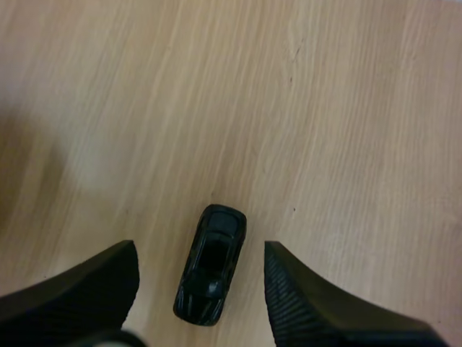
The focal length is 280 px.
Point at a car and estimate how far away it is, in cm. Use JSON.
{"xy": [211, 264], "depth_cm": 15.3}
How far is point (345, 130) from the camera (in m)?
0.189
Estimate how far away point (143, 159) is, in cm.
17.9
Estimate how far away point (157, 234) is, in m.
0.173
